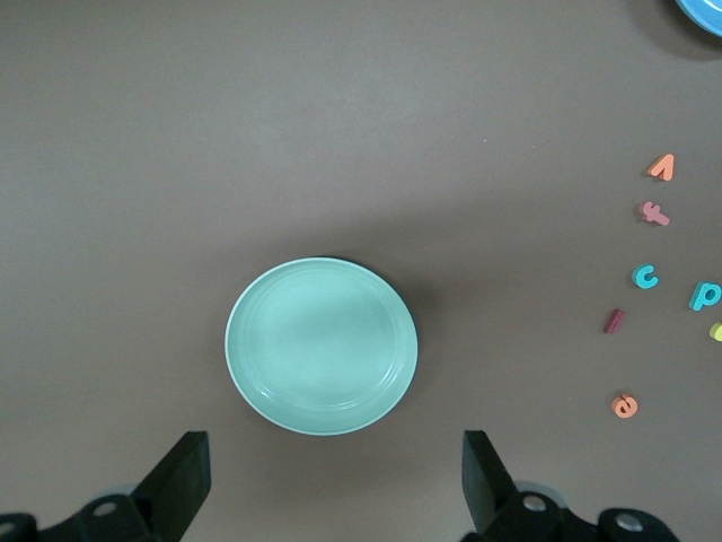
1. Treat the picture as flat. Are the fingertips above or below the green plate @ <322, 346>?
below
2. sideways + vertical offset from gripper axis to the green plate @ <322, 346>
1.4 inches to the left / 1.6 inches down
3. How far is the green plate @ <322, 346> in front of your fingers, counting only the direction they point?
~11.9 inches
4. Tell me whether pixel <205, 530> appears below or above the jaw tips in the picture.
below
